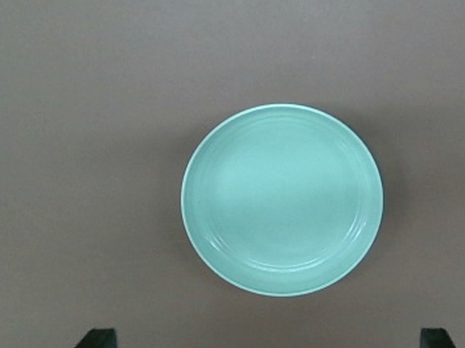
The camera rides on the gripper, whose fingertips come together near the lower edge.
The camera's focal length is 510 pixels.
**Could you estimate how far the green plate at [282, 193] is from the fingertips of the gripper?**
The green plate at [282, 193] is 35.9 cm away.

